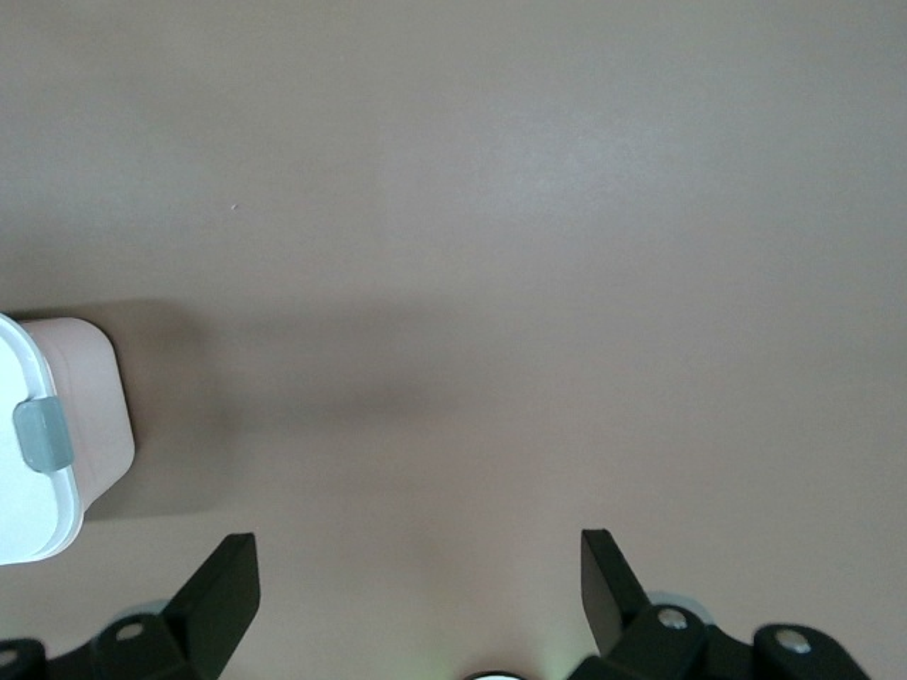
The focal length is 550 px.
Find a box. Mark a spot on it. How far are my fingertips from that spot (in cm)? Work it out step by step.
Where the fingertips would meet: at (420, 541), depth: about 16.4 cm
Box: at (43, 441), depth: about 47.3 cm
Ahead = object depth - fingertip depth = 47.3 - 16.4 = 30.9 cm
Right of the fingertips: about -35.0 cm
Down from the fingertips: about 2.7 cm
Distance = sqrt(ahead^2 + right^2 + down^2) = sqrt(30.9^2 + (-35.0)^2 + 2.7^2) = 46.8 cm
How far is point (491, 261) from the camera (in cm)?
58.2
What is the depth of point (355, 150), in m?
0.56
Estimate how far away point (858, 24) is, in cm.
52.2
